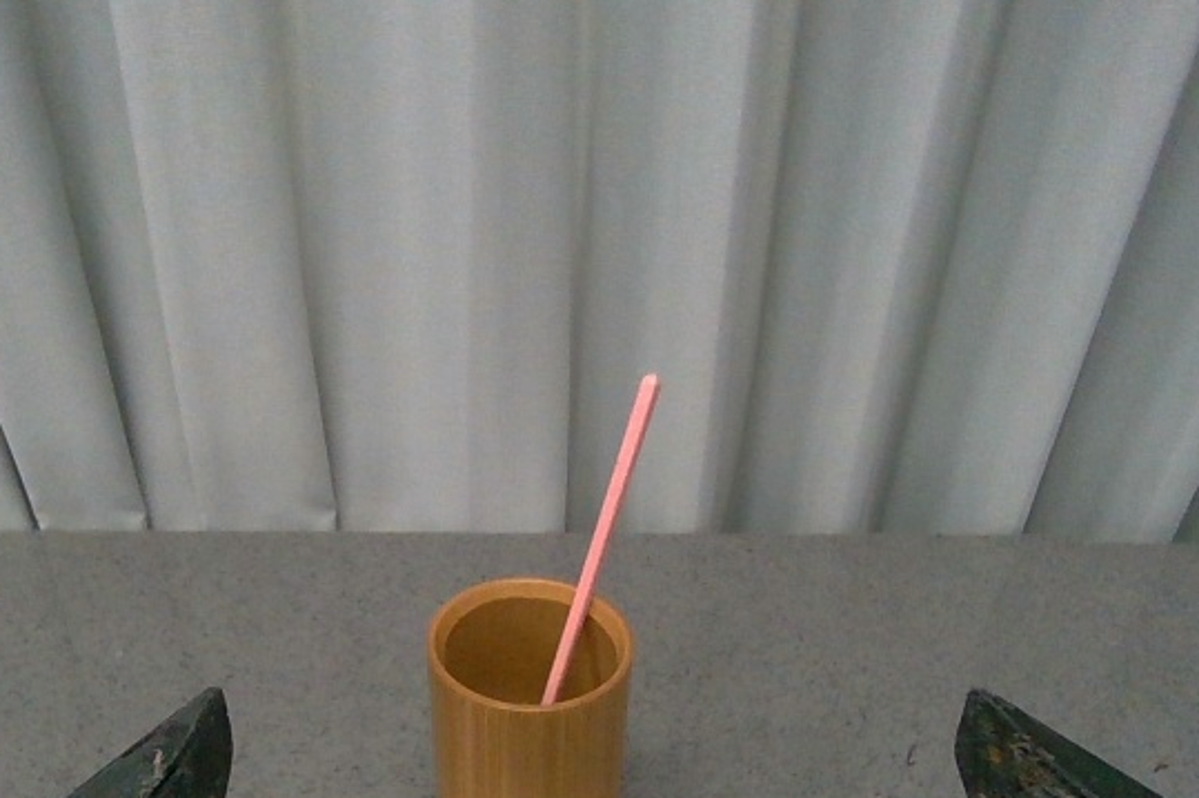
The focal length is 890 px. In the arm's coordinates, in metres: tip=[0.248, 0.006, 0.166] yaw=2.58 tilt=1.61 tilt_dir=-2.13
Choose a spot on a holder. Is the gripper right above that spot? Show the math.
Holder: at (528, 759)
Going straight down, the gripper lands: below the image
Offset right in the image: about -0.003 m
Offset up in the image: about 0.173 m
Image right, in the arm's axes = (cos(yaw), sin(yaw)) = (cos(2.58), sin(2.58)) = (-0.846, 0.533)
Image up, in the arm's axes = (-sin(yaw), cos(yaw)) = (-0.533, -0.846)
Move = offset right * image right + offset up * image up = -0.003 * (-0.846, 0.533) + 0.173 * (-0.533, -0.846) = (-0.090, -0.148) m
Goal = tip + move = (0.248, 0.006) + (-0.090, -0.148) = (0.158, -0.142) m
Length of the move = sqrt((-0.090)^2 + (-0.148)^2) = 0.173 m
Lined up (within 0.02 m)? 0.173 >= 0.02, so no
